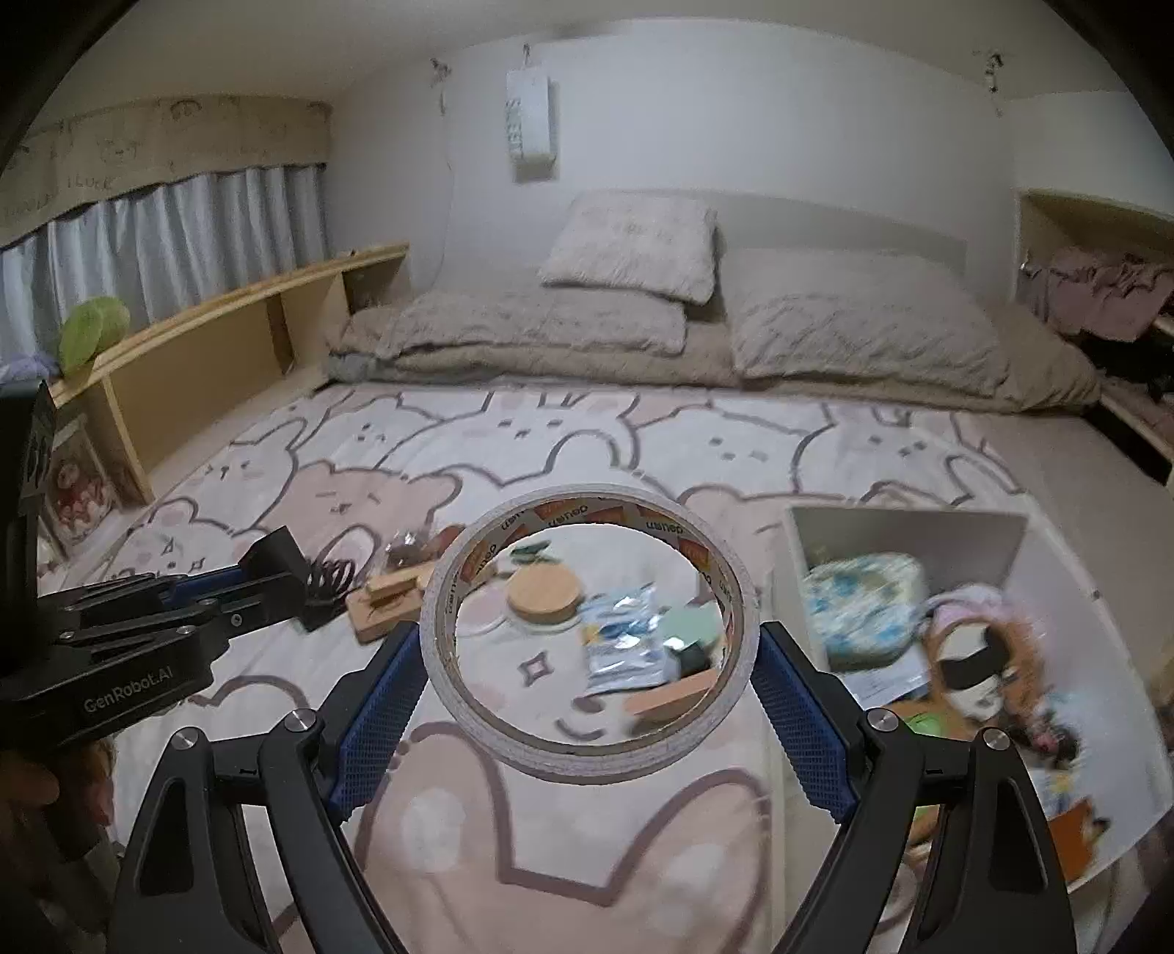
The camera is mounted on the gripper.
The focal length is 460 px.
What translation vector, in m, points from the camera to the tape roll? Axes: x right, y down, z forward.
(-0.009, 0.053, 0.084)
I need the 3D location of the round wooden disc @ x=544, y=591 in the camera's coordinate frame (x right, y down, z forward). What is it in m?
(-0.041, 0.074, 0.391)
